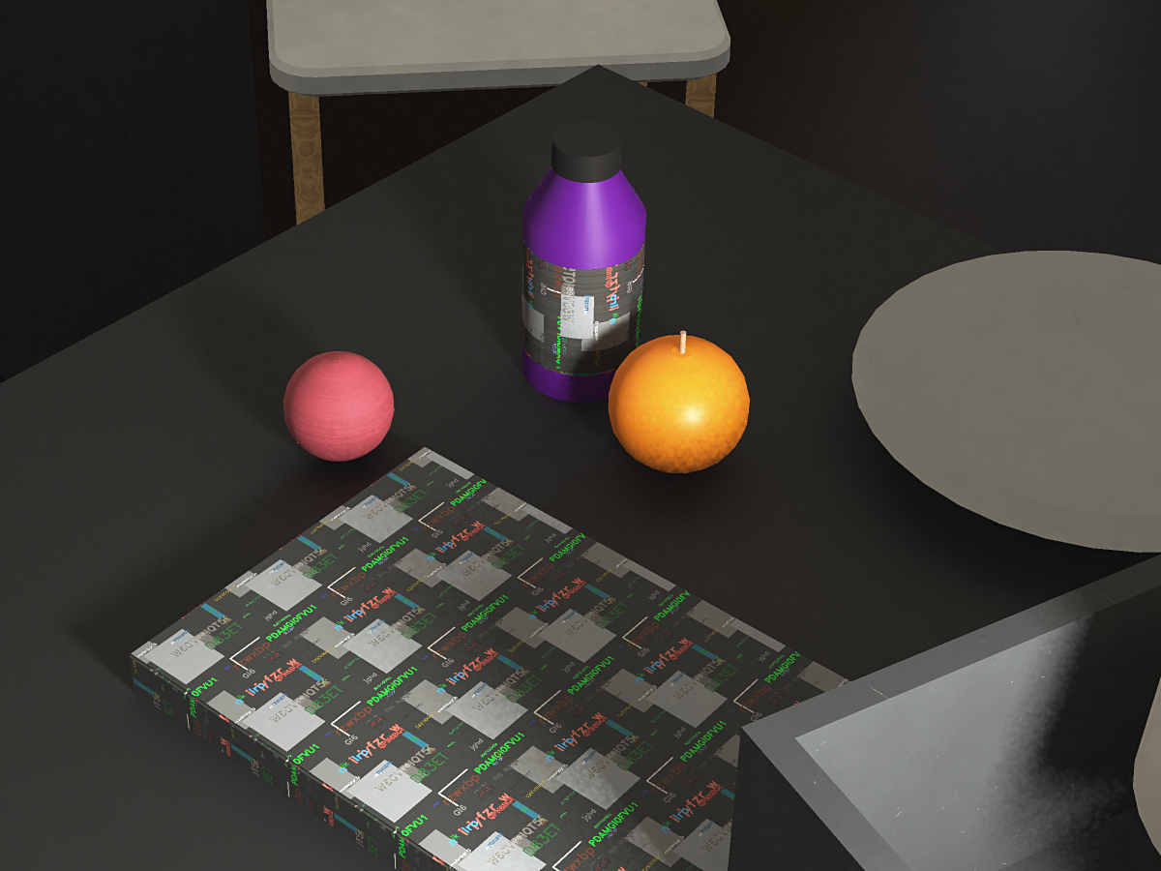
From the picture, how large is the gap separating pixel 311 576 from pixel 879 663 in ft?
0.750

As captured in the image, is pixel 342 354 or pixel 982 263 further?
pixel 982 263

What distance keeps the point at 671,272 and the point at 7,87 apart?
1314 millimetres

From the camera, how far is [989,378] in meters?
1.057

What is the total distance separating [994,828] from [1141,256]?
2042mm

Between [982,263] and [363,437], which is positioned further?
[982,263]

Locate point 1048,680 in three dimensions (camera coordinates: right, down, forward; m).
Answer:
(0.157, 0.082, 0.772)

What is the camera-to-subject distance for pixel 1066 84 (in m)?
3.071

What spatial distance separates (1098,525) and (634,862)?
0.282 m

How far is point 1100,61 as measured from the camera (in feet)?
10.245

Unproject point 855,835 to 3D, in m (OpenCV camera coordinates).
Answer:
(0.082, 0.119, 0.684)

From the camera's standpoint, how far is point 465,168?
3.924ft

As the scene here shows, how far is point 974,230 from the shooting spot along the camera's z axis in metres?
2.787

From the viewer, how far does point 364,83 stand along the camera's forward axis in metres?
2.146

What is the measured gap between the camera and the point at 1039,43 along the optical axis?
3.159m

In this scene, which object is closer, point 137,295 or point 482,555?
point 482,555

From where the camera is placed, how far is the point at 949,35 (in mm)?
3170
